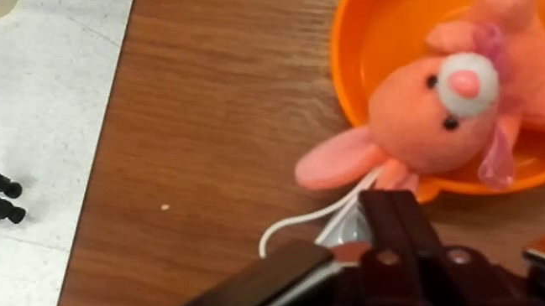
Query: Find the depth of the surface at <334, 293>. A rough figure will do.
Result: 12 centimeters
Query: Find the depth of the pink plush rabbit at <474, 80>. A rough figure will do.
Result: 16 centimeters
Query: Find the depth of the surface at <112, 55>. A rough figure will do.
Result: 111 centimeters
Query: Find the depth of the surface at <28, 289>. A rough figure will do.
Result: 106 centimeters
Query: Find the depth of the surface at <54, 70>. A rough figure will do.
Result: 113 centimeters
